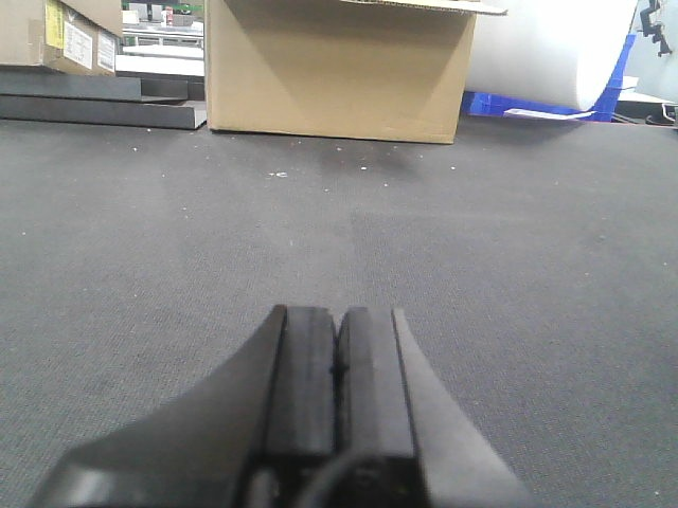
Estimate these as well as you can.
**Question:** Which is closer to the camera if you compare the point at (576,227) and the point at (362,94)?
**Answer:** The point at (576,227).

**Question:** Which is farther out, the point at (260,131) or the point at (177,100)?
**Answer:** The point at (177,100).

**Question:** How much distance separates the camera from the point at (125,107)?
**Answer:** About 89.2 cm.

